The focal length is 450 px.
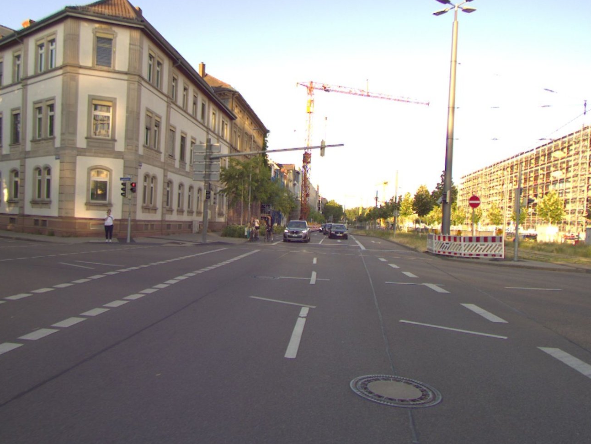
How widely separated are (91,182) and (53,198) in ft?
7.86

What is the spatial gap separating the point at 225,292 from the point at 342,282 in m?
3.38

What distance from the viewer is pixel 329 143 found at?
25.4 m

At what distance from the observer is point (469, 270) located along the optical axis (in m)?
16.3

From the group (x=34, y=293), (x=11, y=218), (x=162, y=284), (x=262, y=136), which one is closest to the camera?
(x=34, y=293)

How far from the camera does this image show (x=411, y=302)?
28.7 ft

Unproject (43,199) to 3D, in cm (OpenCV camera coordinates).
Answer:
(-1508, -130, 2547)

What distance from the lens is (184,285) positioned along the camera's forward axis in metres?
9.42

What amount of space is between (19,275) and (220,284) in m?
4.55

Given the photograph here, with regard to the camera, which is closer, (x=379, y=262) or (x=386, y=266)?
(x=386, y=266)

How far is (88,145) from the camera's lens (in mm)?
24551

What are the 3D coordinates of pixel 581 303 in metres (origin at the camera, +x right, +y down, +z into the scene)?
(5.48, 1.52, 9.65)

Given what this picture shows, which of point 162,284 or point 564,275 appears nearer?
point 162,284

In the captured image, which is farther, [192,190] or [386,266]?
[192,190]

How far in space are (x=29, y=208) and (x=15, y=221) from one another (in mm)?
2279

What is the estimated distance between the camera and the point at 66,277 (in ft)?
31.3

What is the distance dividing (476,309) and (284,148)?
1891 cm

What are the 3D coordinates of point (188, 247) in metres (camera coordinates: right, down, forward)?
(-5.31, 1.22, 21.94)

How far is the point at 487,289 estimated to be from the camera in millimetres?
11032

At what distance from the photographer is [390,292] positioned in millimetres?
9852

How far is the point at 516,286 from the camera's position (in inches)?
459

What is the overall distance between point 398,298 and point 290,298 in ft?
7.06

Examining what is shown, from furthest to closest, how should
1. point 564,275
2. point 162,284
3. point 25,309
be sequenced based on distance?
point 564,275, point 162,284, point 25,309
